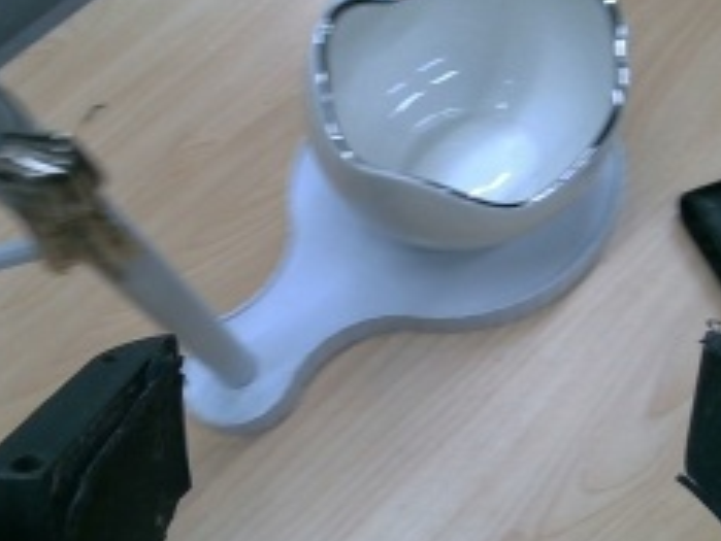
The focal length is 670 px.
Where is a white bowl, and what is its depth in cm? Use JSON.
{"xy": [471, 63], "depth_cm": 33.2}
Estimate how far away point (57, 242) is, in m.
0.18
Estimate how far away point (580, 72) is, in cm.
30.1
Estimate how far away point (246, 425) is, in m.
0.31
